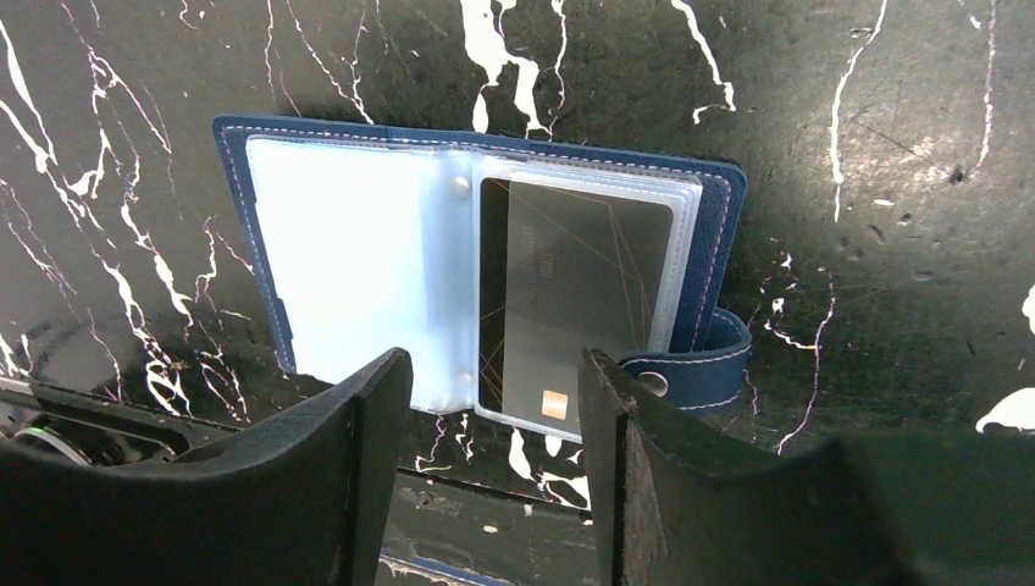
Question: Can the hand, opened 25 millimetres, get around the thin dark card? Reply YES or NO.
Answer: NO.

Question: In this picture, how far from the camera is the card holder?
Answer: ~159 millimetres.

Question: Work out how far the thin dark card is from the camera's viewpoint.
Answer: ~149 millimetres.

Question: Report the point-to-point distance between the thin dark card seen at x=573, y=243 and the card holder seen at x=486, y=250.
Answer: ~27 millimetres.

